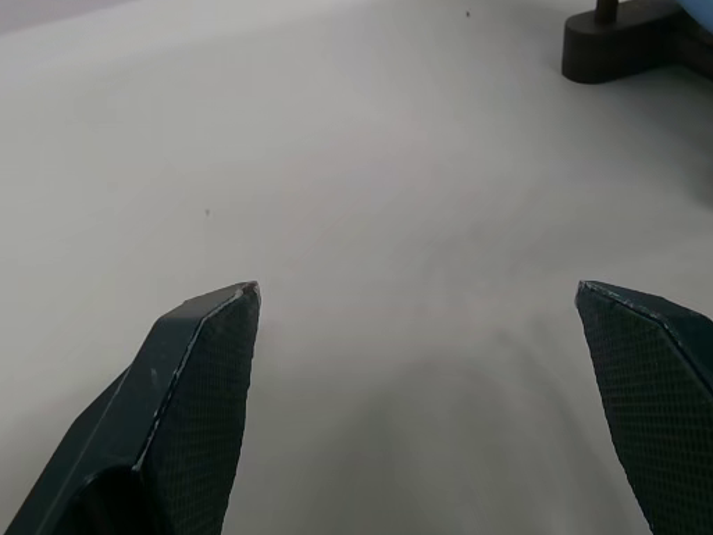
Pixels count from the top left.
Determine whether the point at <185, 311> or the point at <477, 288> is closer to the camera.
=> The point at <185, 311>
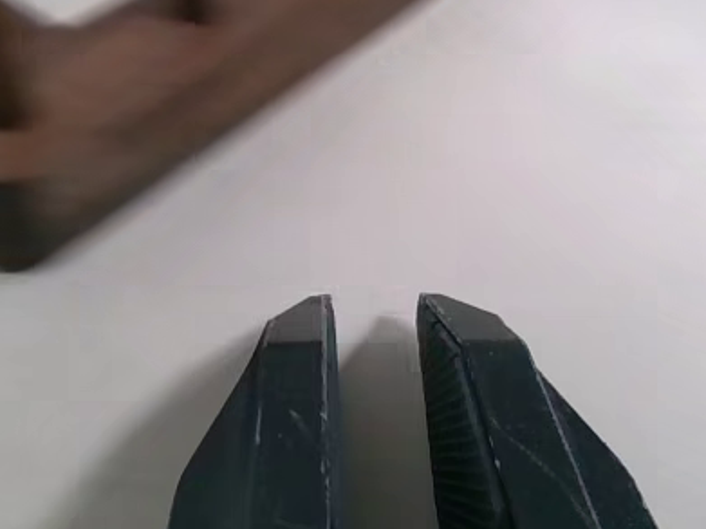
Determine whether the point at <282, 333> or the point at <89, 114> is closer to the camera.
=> The point at <282, 333>
